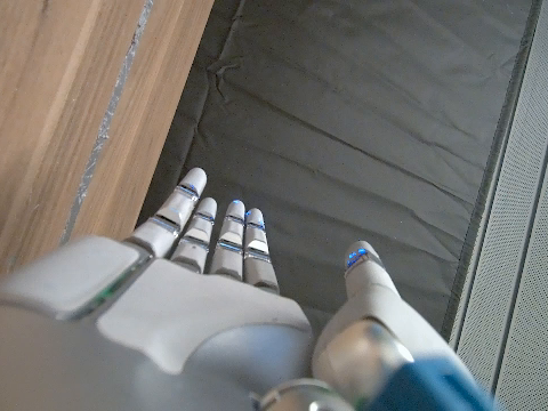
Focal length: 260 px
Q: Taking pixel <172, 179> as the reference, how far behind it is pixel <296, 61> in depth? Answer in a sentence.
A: Relative to pixel <172, 179>, pixel <296, 61> is further back by 0.080 metres.
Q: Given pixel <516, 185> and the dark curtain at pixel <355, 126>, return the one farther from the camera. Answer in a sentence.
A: Looking at pixel <516, 185> and the dark curtain at pixel <355, 126>, the one further back is pixel <516, 185>.
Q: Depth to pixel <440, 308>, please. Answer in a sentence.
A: The distance from the camera to pixel <440, 308> comes out to 0.685 metres.
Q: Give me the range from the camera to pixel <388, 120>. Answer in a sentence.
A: The range from the camera to pixel <388, 120> is 0.663 metres.
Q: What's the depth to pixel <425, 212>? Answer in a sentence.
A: The scene depth at pixel <425, 212> is 0.681 metres.
